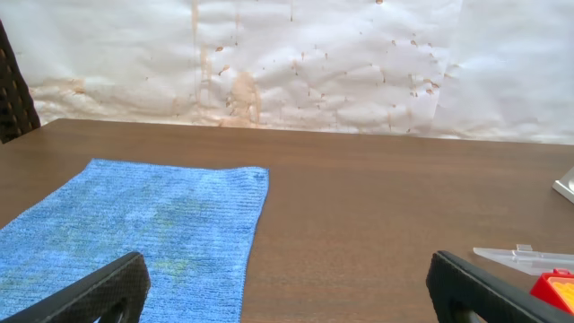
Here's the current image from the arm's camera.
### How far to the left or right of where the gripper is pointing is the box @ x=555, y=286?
20.9 cm right

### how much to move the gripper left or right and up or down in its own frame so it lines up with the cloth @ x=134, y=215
19.7 cm left; 14.7 cm down

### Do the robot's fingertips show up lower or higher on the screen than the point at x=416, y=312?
higher

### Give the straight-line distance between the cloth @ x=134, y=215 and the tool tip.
32.4 cm

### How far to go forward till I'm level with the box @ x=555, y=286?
10.2 cm

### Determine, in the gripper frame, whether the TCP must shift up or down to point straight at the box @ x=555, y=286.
down

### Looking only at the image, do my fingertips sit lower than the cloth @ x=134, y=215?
yes

